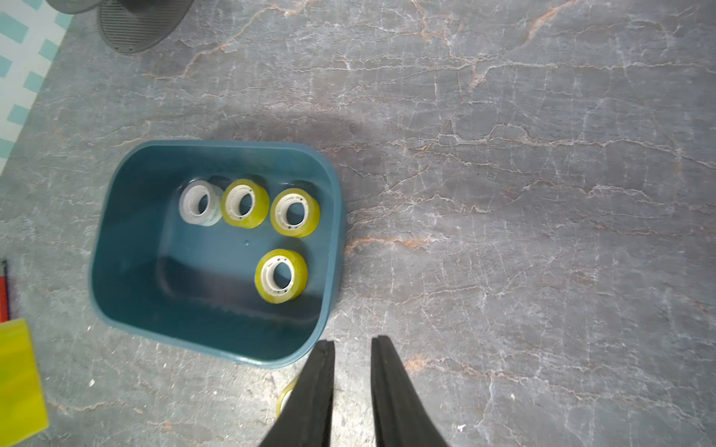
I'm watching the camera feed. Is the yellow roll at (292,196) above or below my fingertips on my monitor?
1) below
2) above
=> 2)
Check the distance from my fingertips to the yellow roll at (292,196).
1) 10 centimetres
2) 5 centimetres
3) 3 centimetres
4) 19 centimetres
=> 4)
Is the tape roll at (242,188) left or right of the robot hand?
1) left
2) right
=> 1)
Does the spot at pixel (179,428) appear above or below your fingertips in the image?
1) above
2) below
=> 2)
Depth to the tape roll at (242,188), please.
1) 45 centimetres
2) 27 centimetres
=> 2)
